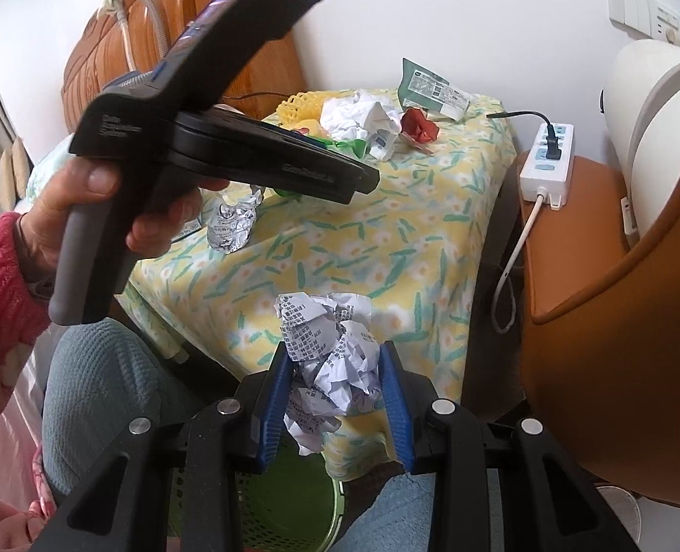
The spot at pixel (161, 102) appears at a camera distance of 74 mm.
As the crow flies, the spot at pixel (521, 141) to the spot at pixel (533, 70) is 147 mm.
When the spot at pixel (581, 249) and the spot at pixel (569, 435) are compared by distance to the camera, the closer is the spot at pixel (569, 435).
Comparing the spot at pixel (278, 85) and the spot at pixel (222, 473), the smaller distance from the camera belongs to the spot at pixel (222, 473).
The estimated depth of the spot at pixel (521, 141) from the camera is 450 mm.
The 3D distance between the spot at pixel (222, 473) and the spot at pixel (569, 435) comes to 212 mm.
